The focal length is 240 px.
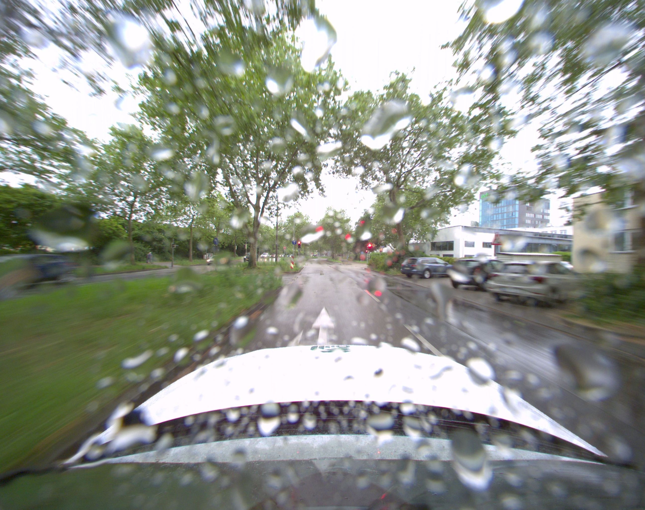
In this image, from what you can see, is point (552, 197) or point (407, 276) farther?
point (407, 276)

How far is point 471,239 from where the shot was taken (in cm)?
5926

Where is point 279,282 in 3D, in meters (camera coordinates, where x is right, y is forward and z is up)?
(-2.09, 10.62, -1.24)

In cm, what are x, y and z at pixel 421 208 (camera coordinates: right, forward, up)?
(868, 2222, 413)

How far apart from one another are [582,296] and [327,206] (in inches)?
2439

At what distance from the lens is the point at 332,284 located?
42.0ft

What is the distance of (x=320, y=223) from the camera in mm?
61682

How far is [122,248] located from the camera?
30.8 m

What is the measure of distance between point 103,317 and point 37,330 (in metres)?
0.83

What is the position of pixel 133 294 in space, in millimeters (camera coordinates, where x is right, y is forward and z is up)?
(-5216, 6513, -1080)

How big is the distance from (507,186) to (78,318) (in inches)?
603

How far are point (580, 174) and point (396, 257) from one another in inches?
472

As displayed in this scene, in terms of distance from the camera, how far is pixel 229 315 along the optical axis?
199 inches

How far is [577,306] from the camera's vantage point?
5.90m

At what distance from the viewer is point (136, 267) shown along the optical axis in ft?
77.7

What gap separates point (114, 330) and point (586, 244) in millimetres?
31178

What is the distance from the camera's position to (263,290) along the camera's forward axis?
807 centimetres

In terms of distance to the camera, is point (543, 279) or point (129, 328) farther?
point (543, 279)

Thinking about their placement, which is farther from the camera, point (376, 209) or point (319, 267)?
point (376, 209)

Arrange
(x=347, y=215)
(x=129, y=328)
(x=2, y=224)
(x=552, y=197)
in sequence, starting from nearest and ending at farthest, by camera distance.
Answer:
(x=129, y=328)
(x=552, y=197)
(x=2, y=224)
(x=347, y=215)

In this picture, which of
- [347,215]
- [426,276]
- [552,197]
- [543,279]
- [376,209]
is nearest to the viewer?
[543,279]

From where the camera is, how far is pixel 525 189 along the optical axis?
38.9 ft

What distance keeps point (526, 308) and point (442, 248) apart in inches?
2408
